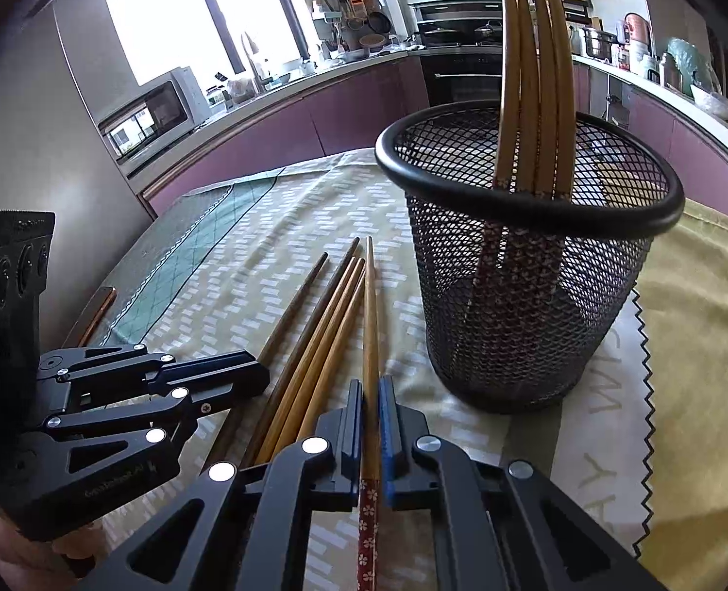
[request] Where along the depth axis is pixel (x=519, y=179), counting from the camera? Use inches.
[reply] That's 3.5 in.
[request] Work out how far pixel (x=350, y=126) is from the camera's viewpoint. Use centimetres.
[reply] It's about 129.0 cm away.
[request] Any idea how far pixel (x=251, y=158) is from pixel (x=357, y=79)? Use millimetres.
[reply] It comes to 887 mm.
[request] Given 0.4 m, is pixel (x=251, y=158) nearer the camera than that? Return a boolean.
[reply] False
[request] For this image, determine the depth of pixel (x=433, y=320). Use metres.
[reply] It's roughly 0.107 m from the lens.
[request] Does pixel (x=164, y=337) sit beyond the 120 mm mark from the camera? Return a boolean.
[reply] True
